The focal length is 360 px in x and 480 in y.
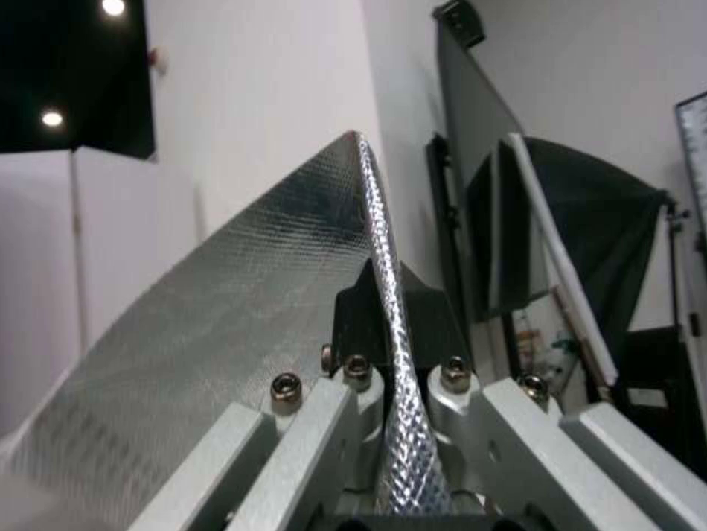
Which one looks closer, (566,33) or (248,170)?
(248,170)

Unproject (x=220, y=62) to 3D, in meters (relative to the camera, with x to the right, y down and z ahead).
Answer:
(-0.549, -0.627, 1.489)

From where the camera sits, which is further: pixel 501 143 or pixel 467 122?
pixel 501 143

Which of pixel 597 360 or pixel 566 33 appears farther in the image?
pixel 566 33

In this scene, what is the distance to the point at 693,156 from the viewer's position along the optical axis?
1.915 metres

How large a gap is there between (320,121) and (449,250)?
49.5cm

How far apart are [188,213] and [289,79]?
0.631 m

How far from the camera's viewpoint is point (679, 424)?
2.101 m

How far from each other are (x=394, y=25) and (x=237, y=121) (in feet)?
2.155

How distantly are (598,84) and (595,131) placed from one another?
231 millimetres

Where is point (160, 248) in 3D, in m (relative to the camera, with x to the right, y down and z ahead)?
(-0.744, -0.048, 1.385)

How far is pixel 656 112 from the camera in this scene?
2.212 m

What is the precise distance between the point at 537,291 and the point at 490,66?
1992 millimetres

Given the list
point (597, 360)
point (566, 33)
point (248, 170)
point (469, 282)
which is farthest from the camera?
point (566, 33)

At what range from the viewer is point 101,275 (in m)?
1.219

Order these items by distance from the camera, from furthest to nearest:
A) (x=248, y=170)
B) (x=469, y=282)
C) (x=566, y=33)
1. (x=566, y=33)
2. (x=248, y=170)
3. (x=469, y=282)

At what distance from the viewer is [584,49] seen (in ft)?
8.003

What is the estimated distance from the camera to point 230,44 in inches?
57.14

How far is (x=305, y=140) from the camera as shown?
3.848 feet

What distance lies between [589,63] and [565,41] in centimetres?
20.3

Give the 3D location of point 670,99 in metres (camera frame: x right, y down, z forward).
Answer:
(1.919, -0.756, 2.172)

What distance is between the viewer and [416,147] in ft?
3.739

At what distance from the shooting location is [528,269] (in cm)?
123.7
